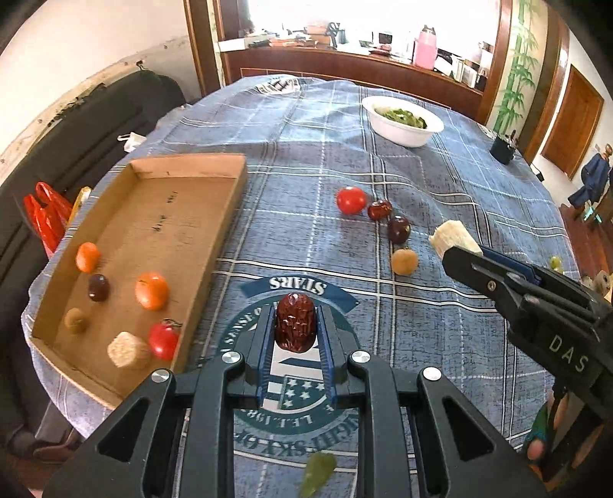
Tell me the distance from the viewpoint to the surface at (371, 318).
19.2 centimetres
how far is the red tomato located at (351, 199) from the dark plum located at (399, 230) in real life
6.0 centimetres
Depth check: is the tan longan located at (403, 261) in front of the surface at (166, 94) from the camera's point of view?
yes
Checking: how far is the cardboard tray located at (180, 213) from my camera right now?
26.3 centimetres
How far away from the viewer does the wrinkled red date located at (295, 322) sit?
11.1 centimetres
I need to know which is nearer the camera, the surface at (157, 78) or the surface at (487, 294).
the surface at (487, 294)
